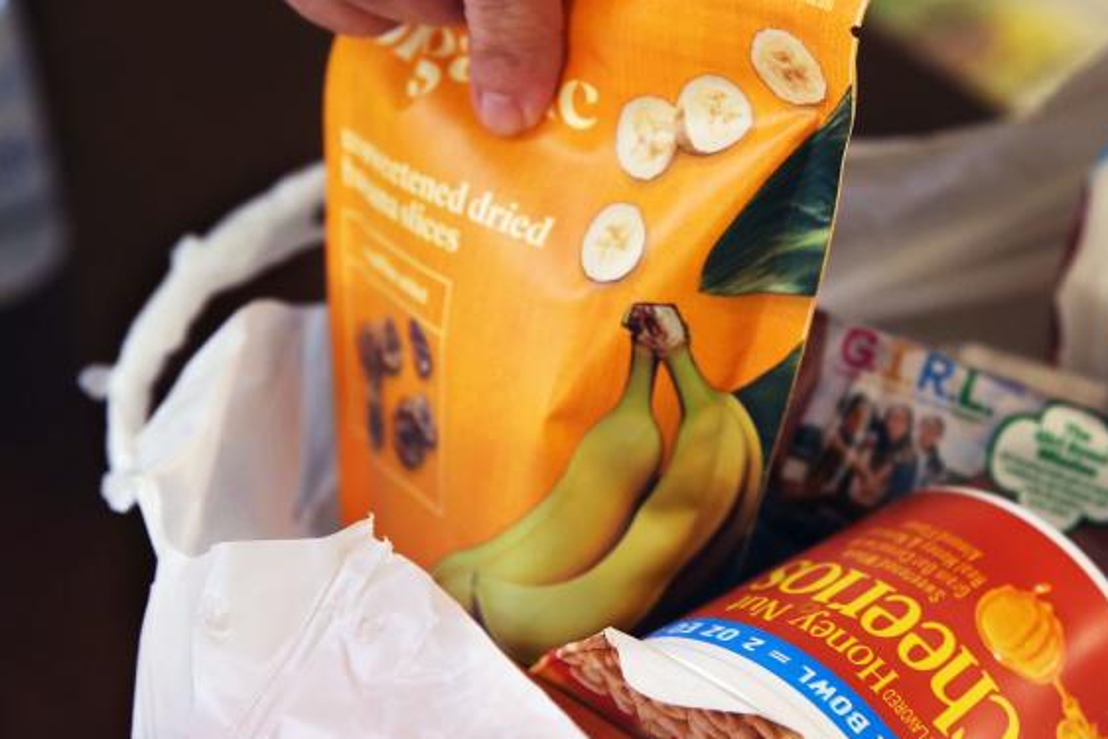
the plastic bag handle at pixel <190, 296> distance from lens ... 73 cm.
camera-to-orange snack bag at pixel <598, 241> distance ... 68 cm.
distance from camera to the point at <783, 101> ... 66 cm.
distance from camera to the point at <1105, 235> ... 77 cm.
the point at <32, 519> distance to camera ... 82 cm.
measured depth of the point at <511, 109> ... 68 cm.
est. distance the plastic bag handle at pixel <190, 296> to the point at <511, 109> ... 11 cm.
